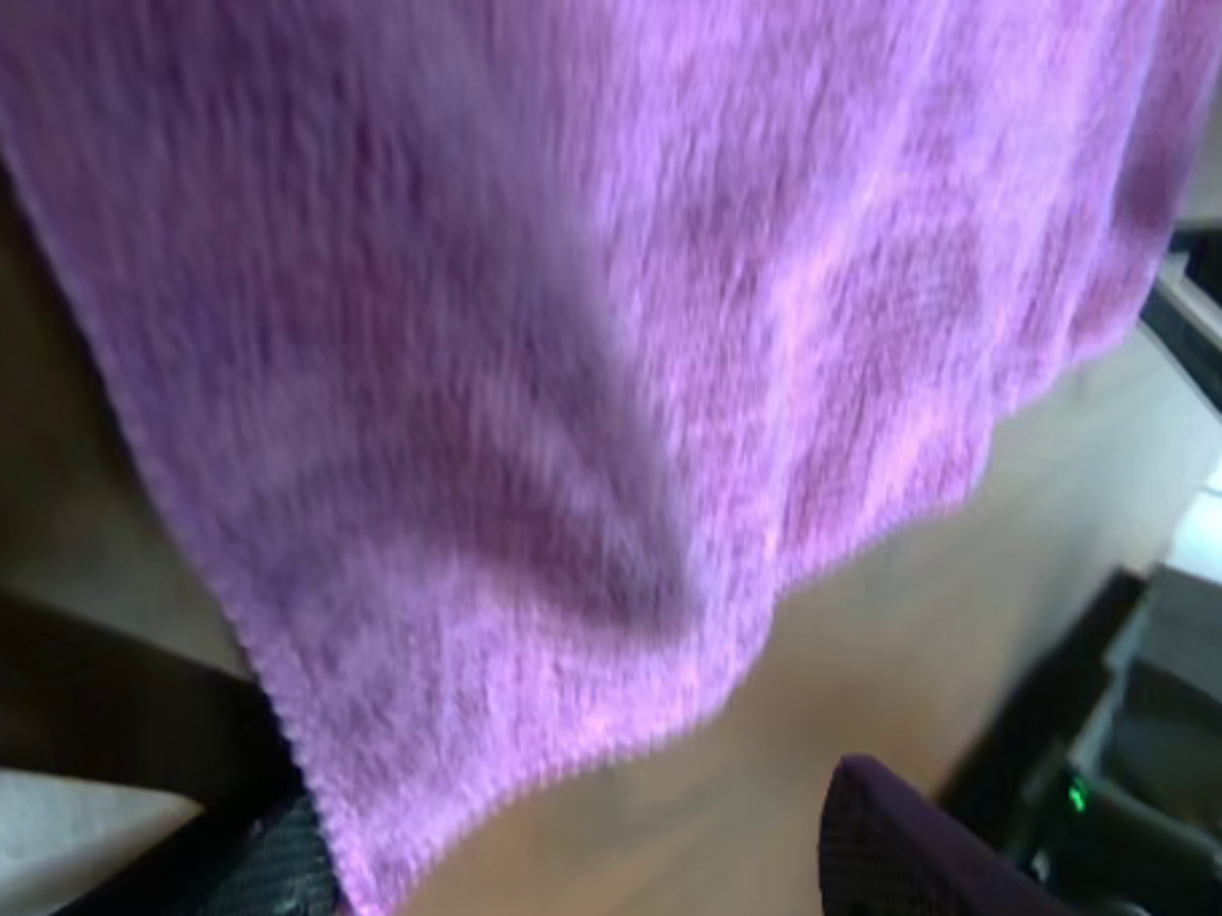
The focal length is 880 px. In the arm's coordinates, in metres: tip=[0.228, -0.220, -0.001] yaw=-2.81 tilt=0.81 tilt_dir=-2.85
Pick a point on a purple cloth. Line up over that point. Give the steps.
Purple cloth: at (578, 291)
Spot straight below the gripper: (493, 741)
Error right in the image ≈ 0.014 m
Error up in the image ≈ 0.050 m
Image right, in the arm's axes = (cos(yaw), sin(yaw)) = (cos(-2.81), sin(-2.81)) = (-0.946, -0.326)
Image up, in the arm's axes = (-sin(yaw), cos(yaw)) = (0.326, -0.946)
Move = error right * image right + error up * image up = 0.014 * (-0.946, -0.326) + 0.050 * (0.326, -0.946) = (0.003, -0.052) m
Target = tip + move = (0.228, -0.220) + (0.003, -0.052) = (0.231, -0.272) m
Distance to move = sqrt(0.003^2 + (-0.052)^2) = 0.052 m
Lined up before the move (within 0.02 m)? 0.052 >= 0.02, so no
